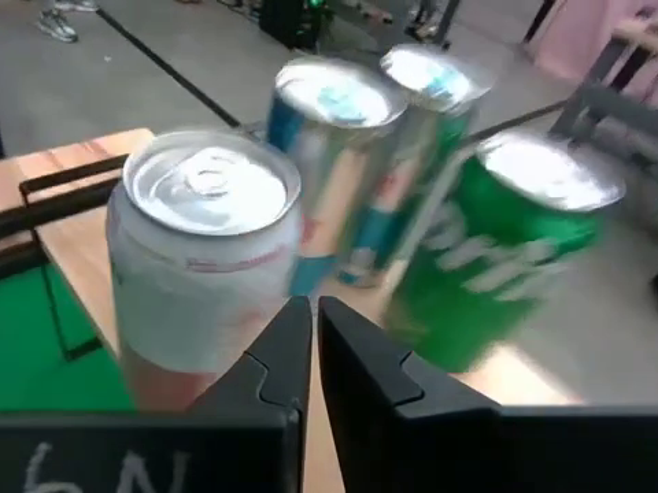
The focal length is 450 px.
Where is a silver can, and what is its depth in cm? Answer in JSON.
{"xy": [204, 214], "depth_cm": 13.0}
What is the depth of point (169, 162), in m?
0.14
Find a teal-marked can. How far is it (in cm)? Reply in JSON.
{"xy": [444, 86], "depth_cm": 20.5}
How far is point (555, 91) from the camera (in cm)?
350.9
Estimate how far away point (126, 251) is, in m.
0.13
